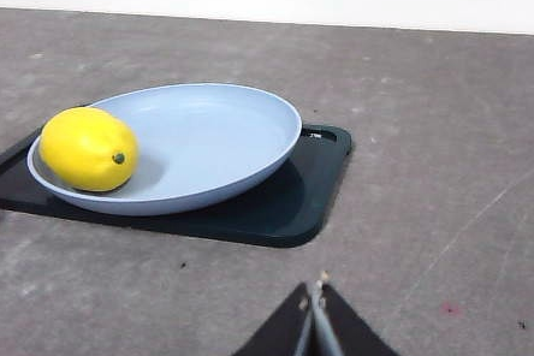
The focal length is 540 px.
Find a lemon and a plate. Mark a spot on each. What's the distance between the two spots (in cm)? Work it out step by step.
Lemon: at (89, 148), depth ≈ 35.3 cm
Plate: at (214, 140), depth ≈ 45.1 cm
Gap in the image plane ≈ 6.5 cm
Depth gap = 45.1 - 35.3 = 9.8 cm
Distance = √(gap in the image plane² + depth gap²) = √(6.5² + 9.8²) = 11.8 cm
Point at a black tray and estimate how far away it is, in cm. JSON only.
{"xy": [282, 214], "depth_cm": 36.6}
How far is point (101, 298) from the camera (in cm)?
30.9
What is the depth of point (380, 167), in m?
0.430
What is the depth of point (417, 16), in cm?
73.6
